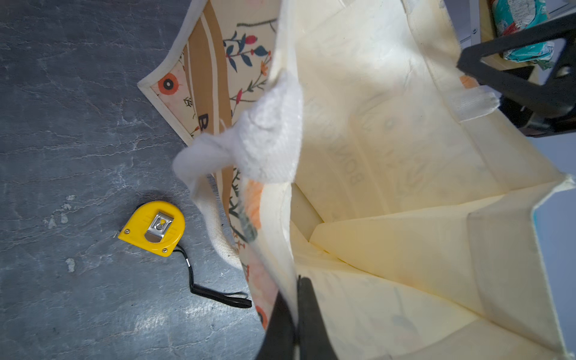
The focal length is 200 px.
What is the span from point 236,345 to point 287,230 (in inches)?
12.09

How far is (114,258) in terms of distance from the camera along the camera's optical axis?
23.8 centimetres

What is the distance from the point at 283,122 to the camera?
0.06 metres

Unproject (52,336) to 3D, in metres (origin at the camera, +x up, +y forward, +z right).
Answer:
(-0.156, 0.213, -0.252)

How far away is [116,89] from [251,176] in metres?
0.29

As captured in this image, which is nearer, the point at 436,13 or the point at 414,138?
the point at 436,13

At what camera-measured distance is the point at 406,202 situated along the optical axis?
10.41 inches

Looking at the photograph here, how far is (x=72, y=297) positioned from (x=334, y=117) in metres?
0.35

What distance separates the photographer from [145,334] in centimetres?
24.7

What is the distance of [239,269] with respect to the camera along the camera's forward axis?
0.30 m

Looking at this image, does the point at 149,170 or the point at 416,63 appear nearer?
the point at 416,63

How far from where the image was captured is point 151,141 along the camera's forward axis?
0.26 m

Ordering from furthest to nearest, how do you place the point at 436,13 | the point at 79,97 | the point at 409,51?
1. the point at 79,97
2. the point at 409,51
3. the point at 436,13

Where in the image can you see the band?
(204,78)

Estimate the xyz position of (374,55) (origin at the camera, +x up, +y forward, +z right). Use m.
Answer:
(0.117, 0.208, 0.086)

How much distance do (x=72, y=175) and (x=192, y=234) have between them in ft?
0.47

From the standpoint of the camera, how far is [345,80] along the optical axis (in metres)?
0.23

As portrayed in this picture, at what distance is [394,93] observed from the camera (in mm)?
233
